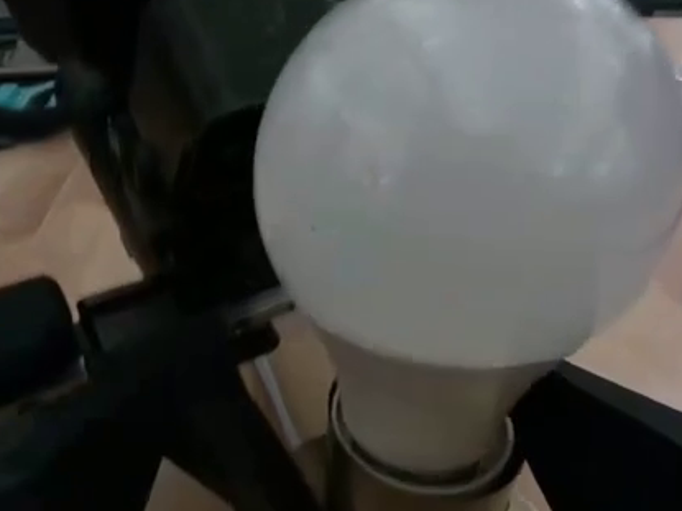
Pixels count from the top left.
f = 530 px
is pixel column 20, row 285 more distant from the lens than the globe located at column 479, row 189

Yes.

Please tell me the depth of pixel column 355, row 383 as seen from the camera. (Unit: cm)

The depth is 8.4 centimeters.

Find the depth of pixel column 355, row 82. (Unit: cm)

About 6.5 centimeters from the camera.

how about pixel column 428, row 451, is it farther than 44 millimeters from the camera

Yes.

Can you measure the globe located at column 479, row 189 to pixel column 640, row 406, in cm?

Straight line: 4.3 centimeters.

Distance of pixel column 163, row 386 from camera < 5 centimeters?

No.

